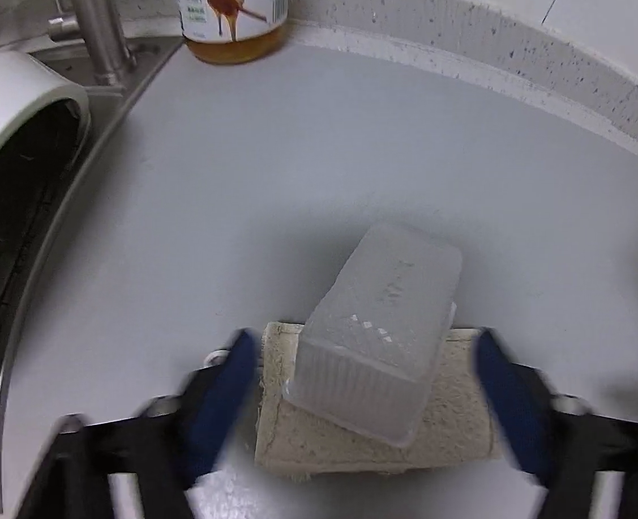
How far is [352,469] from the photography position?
11.5 cm

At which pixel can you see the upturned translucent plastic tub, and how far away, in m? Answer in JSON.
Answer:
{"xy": [382, 335], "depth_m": 0.102}

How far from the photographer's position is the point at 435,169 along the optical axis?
0.671ft

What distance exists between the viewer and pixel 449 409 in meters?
0.12

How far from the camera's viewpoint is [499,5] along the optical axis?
0.686 ft

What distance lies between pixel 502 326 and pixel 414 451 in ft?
0.29

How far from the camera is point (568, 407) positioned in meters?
0.06

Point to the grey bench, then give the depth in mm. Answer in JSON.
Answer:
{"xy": [306, 159], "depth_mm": 202}

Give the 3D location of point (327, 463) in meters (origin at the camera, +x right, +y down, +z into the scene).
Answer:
(0.001, 0.076, 0.114)

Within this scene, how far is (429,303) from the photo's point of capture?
11.2 cm

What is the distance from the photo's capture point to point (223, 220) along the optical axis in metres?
0.18

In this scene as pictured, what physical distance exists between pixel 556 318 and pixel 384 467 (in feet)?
0.44

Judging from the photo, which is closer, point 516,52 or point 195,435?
point 195,435

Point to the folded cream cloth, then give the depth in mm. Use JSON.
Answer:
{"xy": [453, 425], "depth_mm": 121}

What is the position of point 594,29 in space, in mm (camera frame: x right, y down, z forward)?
(238, -208, 185)

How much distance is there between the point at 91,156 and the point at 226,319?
0.15 meters

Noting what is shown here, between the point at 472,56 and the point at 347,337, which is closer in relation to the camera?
the point at 347,337

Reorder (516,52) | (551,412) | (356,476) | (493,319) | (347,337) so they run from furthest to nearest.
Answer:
1. (516,52)
2. (493,319)
3. (356,476)
4. (347,337)
5. (551,412)

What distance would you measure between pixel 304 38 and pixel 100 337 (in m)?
0.27

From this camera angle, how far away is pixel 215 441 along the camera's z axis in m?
0.08
